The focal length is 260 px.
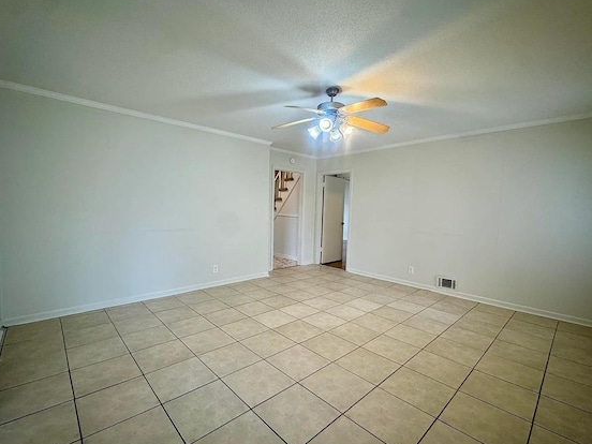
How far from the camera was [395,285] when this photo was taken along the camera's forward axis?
175 inches

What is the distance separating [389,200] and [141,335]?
418 centimetres

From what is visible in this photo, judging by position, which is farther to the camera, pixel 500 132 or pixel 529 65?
pixel 500 132

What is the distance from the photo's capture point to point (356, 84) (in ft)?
7.85

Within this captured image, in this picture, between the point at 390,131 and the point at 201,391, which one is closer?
the point at 201,391

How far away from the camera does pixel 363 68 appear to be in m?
2.13

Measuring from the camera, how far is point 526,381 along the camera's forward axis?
1978 mm

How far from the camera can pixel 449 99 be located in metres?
2.71

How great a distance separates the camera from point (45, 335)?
2412mm

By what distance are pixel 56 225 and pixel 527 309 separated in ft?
18.9

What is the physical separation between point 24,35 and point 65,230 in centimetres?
185

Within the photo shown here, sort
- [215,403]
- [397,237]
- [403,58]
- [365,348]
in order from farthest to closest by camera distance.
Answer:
1. [397,237]
2. [365,348]
3. [403,58]
4. [215,403]

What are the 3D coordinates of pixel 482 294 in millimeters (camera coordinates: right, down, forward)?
(2654, 1043, 3702)

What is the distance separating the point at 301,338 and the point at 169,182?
2702mm

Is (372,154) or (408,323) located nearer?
(408,323)

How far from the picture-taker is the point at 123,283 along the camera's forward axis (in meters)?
3.23

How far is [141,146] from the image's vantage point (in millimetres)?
3324

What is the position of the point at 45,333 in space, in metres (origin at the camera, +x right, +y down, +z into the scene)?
(-2.47, 1.10, 2.45)

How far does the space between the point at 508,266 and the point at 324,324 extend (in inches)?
105

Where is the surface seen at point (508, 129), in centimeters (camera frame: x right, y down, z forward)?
(280, -121, 347)

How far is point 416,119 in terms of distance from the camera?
333cm

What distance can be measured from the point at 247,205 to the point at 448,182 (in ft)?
10.6

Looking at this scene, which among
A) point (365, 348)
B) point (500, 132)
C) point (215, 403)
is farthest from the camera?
point (500, 132)
